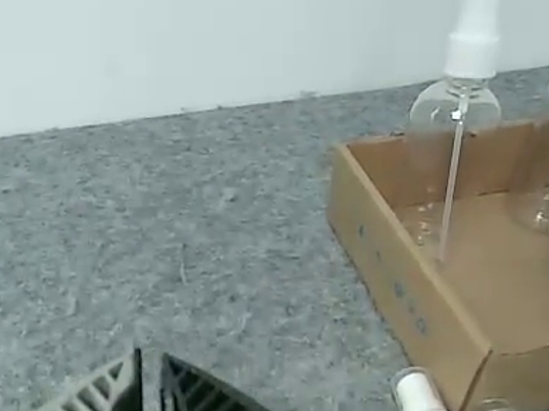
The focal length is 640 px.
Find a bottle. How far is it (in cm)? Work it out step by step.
Pixel: (458, 105)
Endpoints: (416, 100), (485, 128)
Size in the image = √((485 − 416)² + (128 − 100)²) = 74 px
Actual size ≈ 3.5 cm
Depth = focal length × actual size / size in the image = 640 × 3.5 / 74 = 30.3 cm
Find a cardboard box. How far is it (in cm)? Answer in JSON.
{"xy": [490, 318], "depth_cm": 32.6}
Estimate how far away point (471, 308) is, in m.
0.331
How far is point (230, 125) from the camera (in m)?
0.475
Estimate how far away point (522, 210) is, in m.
0.389
